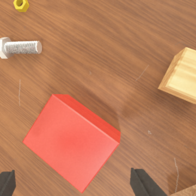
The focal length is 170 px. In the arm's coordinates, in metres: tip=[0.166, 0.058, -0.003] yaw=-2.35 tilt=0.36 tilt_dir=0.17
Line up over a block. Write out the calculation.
Block: pixel (72, 140)
Going straight down, the gripper lands at: (84, 159)
Offset right in the image: about -0.009 m
Offset up in the image: about 0.013 m
Image right, in the arm's axes = (cos(yaw), sin(yaw)) = (cos(-2.35), sin(-2.35)) = (-0.703, -0.711)
Image up, in the arm's axes = (-sin(yaw), cos(yaw)) = (0.711, -0.703)
Move = offset right * image right + offset up * image up = -0.009 * (-0.703, -0.711) + 0.013 * (0.711, -0.703) = (0.016, -0.003) m
Target = tip + move = (0.166, 0.058) + (0.016, -0.003) = (0.182, 0.055) m
Length of the move = sqrt(0.016^2 + (-0.003)^2) = 0.016 m
Lined up to begin with (within 0.02 m)? 0.016 < 0.02, so yes
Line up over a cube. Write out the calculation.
Cube: pixel (195, 76)
Going straight down, the gripper lands at: (84, 159)
Offset right in the image: about 0.072 m
Offset up in the image: about 0.058 m
Image right, in the arm's axes = (cos(yaw), sin(yaw)) = (cos(-2.35), sin(-2.35)) = (-0.703, -0.711)
Image up, in the arm's axes = (-sin(yaw), cos(yaw)) = (0.711, -0.703)
Move = offset right * image right + offset up * image up = 0.072 * (-0.703, -0.711) + 0.058 * (0.711, -0.703) = (-0.009, -0.092) m
Target = tip + move = (0.166, 0.058) + (-0.009, -0.092) = (0.157, -0.034) m
Length of the move = sqrt((-0.009)^2 + (-0.092)^2) = 0.092 m
Lined up to begin with (within 0.02 m)? 0.092 >= 0.02, so no
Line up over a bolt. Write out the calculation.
Bolt: pixel (16, 47)
Going straight down, the gripper lands at: (84, 159)
Offset right in the image: about -0.072 m
Offset up in the image: about 0.093 m
Image right, in the arm's axes = (cos(yaw), sin(yaw)) = (cos(-2.35), sin(-2.35)) = (-0.703, -0.711)
Image up, in the arm's axes = (-sin(yaw), cos(yaw)) = (0.711, -0.703)
Move = offset right * image right + offset up * image up = -0.072 * (-0.703, -0.711) + 0.093 * (0.711, -0.703) = (0.117, -0.014) m
Target = tip + move = (0.166, 0.058) + (0.117, -0.014) = (0.283, 0.044) m
Length of the move = sqrt(0.117^2 + (-0.014)^2) = 0.118 m
Lined up to begin with (within 0.02 m)? 0.118 >= 0.02, so no
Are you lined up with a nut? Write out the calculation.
Nut: pixel (23, 7)
Going straight down, the gripper lands at: (84, 159)
Offset right in the image: about -0.069 m
Offset up in the image: about 0.135 m
Image right, in the arm's axes = (cos(yaw), sin(yaw)) = (cos(-2.35), sin(-2.35)) = (-0.703, -0.711)
Image up, in the arm's axes = (-sin(yaw), cos(yaw)) = (0.711, -0.703)
Move = offset right * image right + offset up * image up = -0.069 * (-0.703, -0.711) + 0.135 * (0.711, -0.703) = (0.144, -0.046) m
Target = tip + move = (0.166, 0.058) + (0.144, -0.046) = (0.310, 0.012) m
Length of the move = sqrt(0.144^2 + (-0.046)^2) = 0.151 m
Lined up (within 0.02 m)? 0.151 >= 0.02, so no
